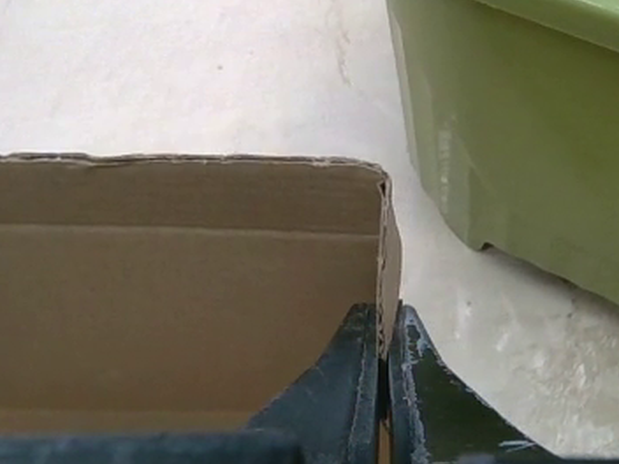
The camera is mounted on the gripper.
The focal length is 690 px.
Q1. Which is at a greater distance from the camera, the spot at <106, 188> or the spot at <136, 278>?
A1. The spot at <136, 278>.

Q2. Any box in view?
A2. Yep.

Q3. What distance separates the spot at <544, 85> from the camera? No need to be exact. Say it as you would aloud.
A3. Eighteen centimetres.

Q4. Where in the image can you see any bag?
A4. Bag not found.

